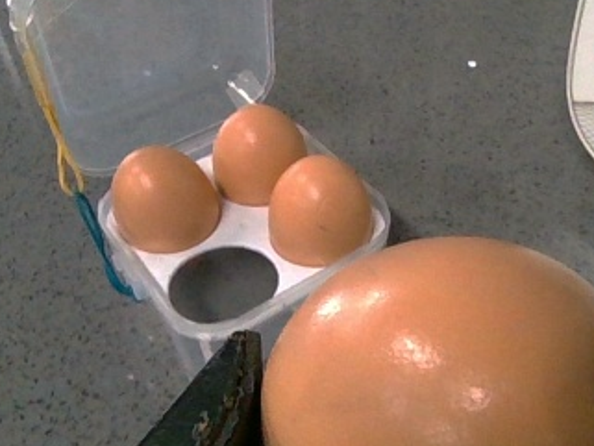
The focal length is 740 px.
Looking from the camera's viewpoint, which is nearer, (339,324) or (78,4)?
(339,324)

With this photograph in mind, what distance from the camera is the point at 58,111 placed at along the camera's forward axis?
0.957ft

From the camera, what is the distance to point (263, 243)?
301 mm

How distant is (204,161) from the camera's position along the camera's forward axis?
339 mm

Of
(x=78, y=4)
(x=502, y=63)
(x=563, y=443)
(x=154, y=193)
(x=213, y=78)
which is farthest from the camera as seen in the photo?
(x=502, y=63)

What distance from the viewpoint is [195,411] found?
81 mm

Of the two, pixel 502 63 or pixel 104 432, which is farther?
pixel 502 63

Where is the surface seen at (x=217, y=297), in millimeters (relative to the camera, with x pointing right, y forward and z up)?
(-30, 285, -28)

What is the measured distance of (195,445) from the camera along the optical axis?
7.6 centimetres

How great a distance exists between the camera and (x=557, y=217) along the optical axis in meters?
0.341

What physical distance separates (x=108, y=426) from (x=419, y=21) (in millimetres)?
332

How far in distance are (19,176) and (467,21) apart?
29.5 cm

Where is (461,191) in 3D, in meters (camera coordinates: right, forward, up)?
(0.082, 0.359, 0.016)

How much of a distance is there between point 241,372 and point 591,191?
1.006 ft

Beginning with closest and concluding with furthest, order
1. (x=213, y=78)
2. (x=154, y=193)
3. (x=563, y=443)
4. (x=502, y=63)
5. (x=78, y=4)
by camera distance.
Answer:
(x=563, y=443) → (x=78, y=4) → (x=154, y=193) → (x=213, y=78) → (x=502, y=63)

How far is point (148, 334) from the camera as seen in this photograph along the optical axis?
1.012 feet

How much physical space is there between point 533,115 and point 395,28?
0.409 ft

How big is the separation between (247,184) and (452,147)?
12.9 cm

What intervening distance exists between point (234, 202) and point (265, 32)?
0.249 feet

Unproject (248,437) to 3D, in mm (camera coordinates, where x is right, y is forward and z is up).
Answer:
(-5, 86, -24)

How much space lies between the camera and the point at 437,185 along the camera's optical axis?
364 millimetres

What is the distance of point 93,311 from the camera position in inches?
12.59

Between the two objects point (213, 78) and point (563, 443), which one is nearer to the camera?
point (563, 443)
